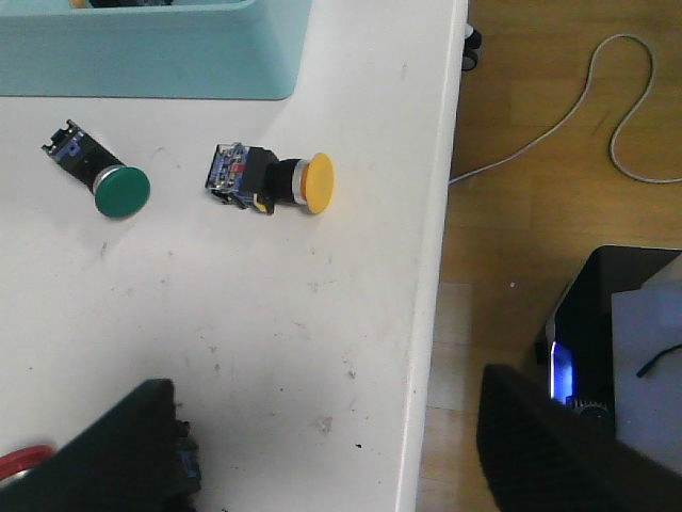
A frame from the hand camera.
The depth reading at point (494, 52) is 115.0 centimeters.
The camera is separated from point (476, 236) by 104.5 centimeters.
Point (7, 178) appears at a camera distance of 35.7 centimeters.
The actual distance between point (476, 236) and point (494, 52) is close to 41.9 centimeters.
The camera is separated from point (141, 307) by 31.6 centimeters.
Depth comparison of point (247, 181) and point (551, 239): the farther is point (551, 239).
